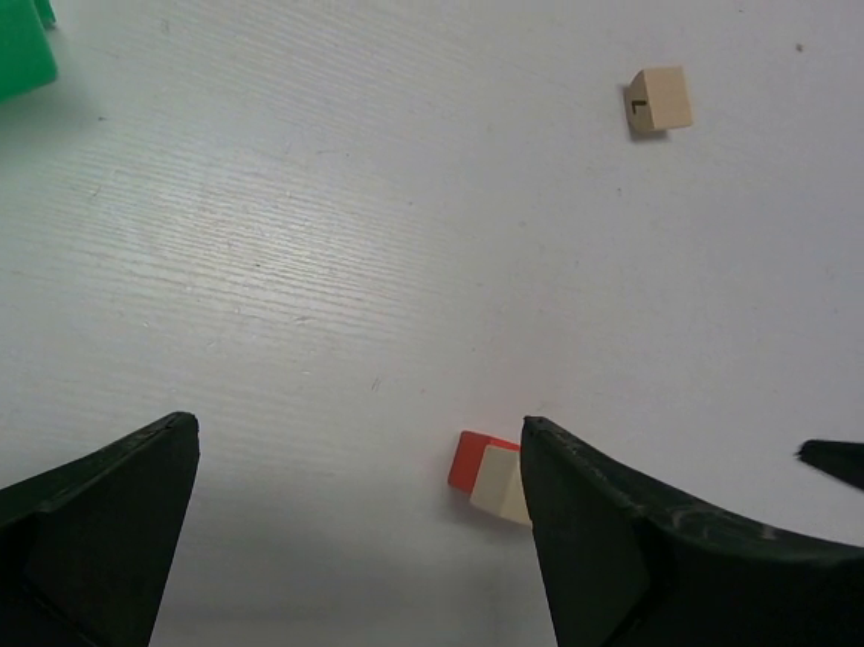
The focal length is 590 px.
Query: What's the beige cube seen at [658, 95]'s width in millimeters? Just the number.
Result: 34
Query: How far off is the beige cube seen at [658, 95] from whoever took this picture in millimeters? Just the number.
Result: 329
